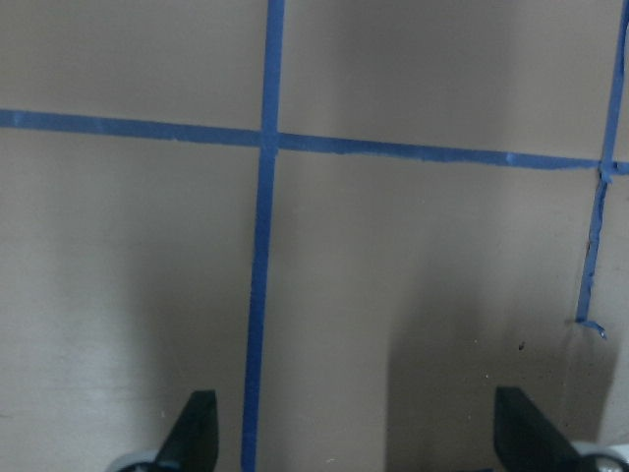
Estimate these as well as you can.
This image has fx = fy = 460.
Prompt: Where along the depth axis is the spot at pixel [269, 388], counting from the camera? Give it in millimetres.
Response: 303

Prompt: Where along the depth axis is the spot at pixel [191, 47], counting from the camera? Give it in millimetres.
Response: 267

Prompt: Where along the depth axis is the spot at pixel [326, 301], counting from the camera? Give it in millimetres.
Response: 304

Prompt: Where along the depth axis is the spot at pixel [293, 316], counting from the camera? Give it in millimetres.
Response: 300

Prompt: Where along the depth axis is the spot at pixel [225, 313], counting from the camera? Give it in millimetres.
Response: 291

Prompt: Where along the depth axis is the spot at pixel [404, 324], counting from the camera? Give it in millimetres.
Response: 317

